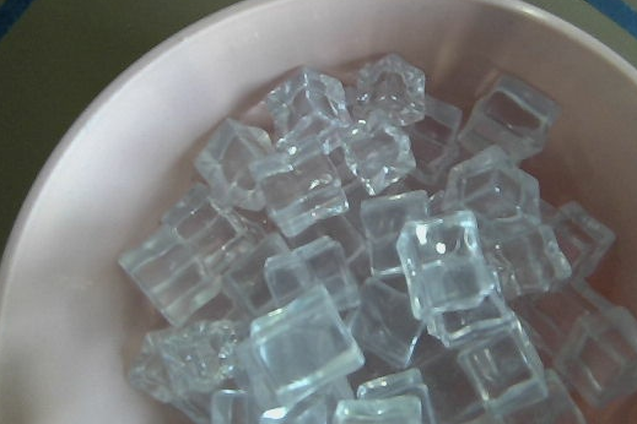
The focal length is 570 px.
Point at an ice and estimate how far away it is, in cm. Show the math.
Position in the image: (513, 117)
Edges: (475, 105), (545, 141)
Size in pixels = √((545 − 475)² + (141 − 105)²) = 79 px
True size ≈ 2.6 cm
Distance = focal length × true size / size in pixels = 570 × 2.6 / 79 = 18.8 cm
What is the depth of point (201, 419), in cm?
19.0
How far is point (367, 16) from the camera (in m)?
0.164
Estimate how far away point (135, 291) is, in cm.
19.5
